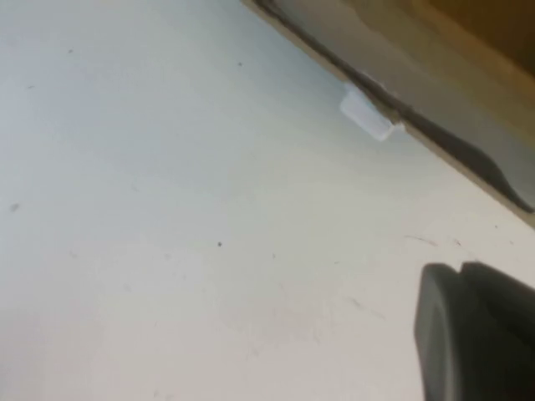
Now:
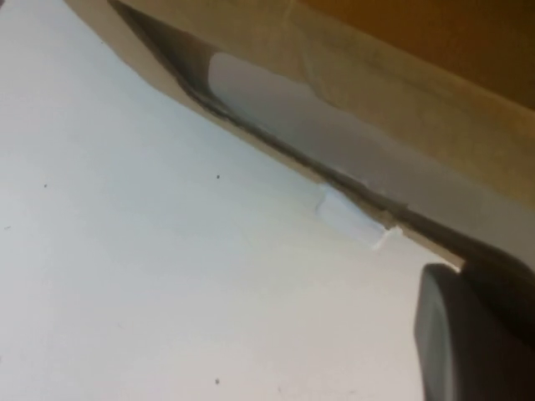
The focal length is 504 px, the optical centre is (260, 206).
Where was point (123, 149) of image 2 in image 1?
[147, 35]
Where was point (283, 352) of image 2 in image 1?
[280, 234]
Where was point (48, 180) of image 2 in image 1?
[72, 56]
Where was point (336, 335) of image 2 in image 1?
[327, 224]
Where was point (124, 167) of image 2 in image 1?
[148, 53]
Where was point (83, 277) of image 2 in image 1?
[102, 151]
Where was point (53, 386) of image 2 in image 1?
[70, 242]
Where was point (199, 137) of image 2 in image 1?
[222, 33]
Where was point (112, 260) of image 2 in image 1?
[131, 138]
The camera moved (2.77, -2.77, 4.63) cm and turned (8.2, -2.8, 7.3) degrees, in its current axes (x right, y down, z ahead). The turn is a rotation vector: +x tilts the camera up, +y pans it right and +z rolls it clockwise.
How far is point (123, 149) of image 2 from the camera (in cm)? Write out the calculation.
Same point in image 1: (147, 35)
Lens distortion: small
Corrected for the turn = (147, 35) rotated by (-8.2, 2.8, -7.3) degrees = (161, 127)
Disparity in x = 161 − 123 = 38 px
Pixels from centre = 161 − 260 = -99 px
Depth = (focal length × move right − pixels from centre × move ahead) / disparity = (504 × 2.77 − (-99) × 4.63) / 38 = (1396.08 − (-458.37)) / 38 = 1854.45 / 38 = 48.8 cm
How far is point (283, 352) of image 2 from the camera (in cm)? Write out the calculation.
Same point in image 1: (280, 234)
Lens distortion: small
Corrected for the turn = (280, 234) rotated by (-8.2, 2.8, -7.3) degrees = (313, 303)
Disparity in y = 303 − 352 = -49 px
Pixels from centre = 303 − 206 = 97 px
Depth = (focal length × move down − pixels from centre × move ahead) / disparity = (504 × (-2.77) − 97 × 4.63) / (-49) = (-1396.08 − 449.11) / (-49) = -1845.19 / (-49) = 37.7 cm
